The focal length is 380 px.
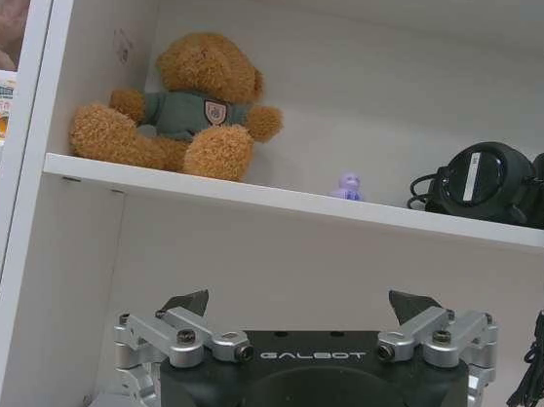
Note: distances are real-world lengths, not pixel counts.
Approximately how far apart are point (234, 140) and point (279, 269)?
10.29 inches

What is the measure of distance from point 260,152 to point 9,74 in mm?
329

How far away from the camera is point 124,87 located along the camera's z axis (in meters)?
0.51

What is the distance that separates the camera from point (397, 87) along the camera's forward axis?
0.61 metres

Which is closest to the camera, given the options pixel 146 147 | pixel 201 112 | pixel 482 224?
pixel 482 224

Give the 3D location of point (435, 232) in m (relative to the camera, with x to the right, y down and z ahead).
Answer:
(0.166, 0.029, 0.380)

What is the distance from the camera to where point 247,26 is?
606mm

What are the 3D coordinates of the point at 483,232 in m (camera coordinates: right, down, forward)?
(0.210, 0.029, 0.370)

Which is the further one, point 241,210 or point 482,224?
point 241,210

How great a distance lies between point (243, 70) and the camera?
0.53 meters

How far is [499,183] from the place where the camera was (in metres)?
0.40

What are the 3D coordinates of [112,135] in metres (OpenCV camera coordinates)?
(-0.160, -0.068, 0.386)

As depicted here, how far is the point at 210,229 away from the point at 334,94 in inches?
11.44

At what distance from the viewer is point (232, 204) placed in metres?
0.41

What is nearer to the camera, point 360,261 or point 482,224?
point 482,224

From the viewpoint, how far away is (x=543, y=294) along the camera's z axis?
23.91 inches

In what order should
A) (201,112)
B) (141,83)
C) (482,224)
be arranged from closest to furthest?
(482,224) → (201,112) → (141,83)

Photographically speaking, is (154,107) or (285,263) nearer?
(154,107)

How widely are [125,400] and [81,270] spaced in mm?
218

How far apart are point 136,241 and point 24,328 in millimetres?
232

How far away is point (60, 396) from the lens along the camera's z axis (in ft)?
1.48

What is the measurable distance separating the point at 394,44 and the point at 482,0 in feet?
0.44

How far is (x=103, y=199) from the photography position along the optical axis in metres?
0.50
